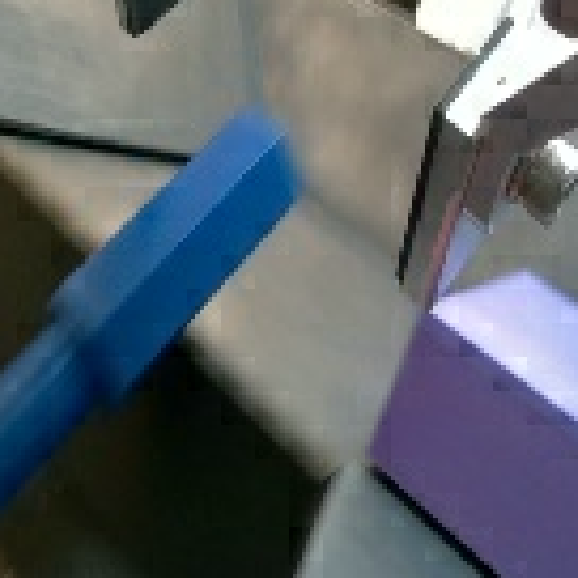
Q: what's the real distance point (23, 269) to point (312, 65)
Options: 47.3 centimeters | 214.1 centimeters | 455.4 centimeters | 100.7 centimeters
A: 47.3 centimeters
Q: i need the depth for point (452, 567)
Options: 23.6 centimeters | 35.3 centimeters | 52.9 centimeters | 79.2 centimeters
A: 23.6 centimeters
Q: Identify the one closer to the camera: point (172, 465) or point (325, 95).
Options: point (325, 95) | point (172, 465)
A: point (172, 465)
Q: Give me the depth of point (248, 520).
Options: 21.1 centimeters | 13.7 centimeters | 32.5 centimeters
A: 13.7 centimeters
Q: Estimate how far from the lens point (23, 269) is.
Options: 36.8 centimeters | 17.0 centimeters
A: 17.0 centimeters
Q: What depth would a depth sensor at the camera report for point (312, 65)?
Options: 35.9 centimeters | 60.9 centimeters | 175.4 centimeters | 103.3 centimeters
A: 60.9 centimeters
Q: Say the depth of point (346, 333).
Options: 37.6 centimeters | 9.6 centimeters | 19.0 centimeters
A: 37.6 centimeters
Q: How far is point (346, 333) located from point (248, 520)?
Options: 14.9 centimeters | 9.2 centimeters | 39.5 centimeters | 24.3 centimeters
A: 24.3 centimeters
